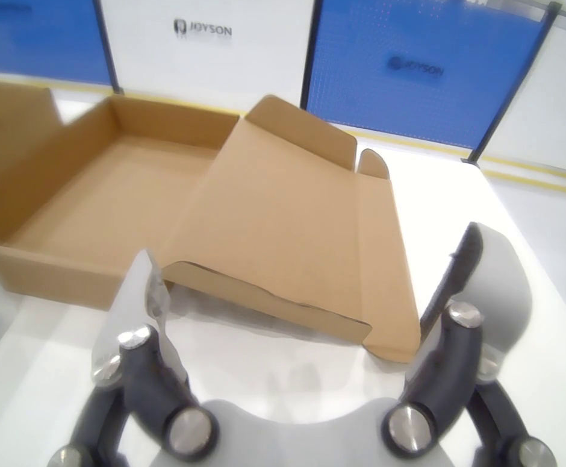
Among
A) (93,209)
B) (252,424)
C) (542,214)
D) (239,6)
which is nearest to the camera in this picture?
(252,424)

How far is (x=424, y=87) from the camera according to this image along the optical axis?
6.670ft

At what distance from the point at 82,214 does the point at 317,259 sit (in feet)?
0.98

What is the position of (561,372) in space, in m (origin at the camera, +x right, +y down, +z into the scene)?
(0.303, 0.152, 0.274)

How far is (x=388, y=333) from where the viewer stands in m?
0.29

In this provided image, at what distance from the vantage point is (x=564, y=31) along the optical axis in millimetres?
1659

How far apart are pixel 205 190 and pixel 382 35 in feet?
6.93

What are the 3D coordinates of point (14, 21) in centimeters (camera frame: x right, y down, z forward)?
(-197.1, -154.5, 207.5)

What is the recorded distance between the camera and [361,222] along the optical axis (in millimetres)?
400

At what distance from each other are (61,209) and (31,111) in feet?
0.70

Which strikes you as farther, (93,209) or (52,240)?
(93,209)

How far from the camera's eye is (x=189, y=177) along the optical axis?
1.463ft

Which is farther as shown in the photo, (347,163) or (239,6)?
(239,6)

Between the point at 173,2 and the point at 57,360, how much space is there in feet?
7.77

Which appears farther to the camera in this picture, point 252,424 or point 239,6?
point 239,6

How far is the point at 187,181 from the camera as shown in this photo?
0.44m

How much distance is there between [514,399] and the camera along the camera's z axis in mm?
253

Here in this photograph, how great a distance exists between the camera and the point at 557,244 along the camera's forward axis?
1.77 meters

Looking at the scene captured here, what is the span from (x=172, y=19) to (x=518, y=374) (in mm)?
2528

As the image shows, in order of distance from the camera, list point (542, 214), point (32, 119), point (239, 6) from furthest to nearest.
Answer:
point (542, 214), point (239, 6), point (32, 119)

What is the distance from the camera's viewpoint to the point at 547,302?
0.34 m

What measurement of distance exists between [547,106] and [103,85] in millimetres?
3517

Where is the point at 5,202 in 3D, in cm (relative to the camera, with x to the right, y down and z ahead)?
(-30.9, -3.4, 33.0)
